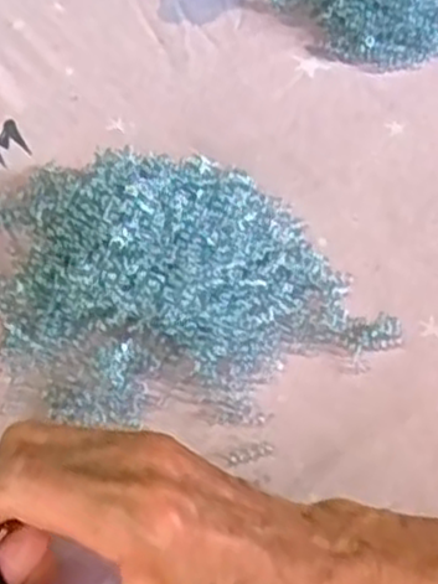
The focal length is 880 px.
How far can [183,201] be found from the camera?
436mm

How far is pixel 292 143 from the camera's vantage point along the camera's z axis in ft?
1.75

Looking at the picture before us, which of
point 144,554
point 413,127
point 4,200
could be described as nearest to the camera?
point 144,554

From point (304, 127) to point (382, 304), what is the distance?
0.14 m

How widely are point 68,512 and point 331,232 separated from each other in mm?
266

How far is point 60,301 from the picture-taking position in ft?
1.40

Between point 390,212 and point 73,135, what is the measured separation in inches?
7.58

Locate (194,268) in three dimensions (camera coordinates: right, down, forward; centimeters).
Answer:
(-1.2, -1.1, 42.0)

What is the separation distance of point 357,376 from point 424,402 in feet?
0.11

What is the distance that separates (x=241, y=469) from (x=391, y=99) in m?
0.29

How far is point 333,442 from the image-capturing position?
0.41 meters

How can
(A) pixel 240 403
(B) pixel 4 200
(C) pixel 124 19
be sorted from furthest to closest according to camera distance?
(C) pixel 124 19 → (B) pixel 4 200 → (A) pixel 240 403

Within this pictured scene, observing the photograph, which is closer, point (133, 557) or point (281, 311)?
point (133, 557)

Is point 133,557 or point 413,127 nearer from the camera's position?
point 133,557

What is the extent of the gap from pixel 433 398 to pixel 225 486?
0.525 ft

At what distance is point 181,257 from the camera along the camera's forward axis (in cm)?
42.0

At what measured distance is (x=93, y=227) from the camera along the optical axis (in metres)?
0.43

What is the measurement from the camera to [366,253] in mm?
484

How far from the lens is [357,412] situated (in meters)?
0.42

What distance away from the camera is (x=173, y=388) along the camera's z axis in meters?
0.41

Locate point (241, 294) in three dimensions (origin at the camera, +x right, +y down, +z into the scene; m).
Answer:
(0.010, 0.001, 0.428)

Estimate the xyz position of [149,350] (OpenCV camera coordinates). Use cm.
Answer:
(-3.3, 2.8, 42.1)

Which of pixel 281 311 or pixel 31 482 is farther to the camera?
pixel 281 311
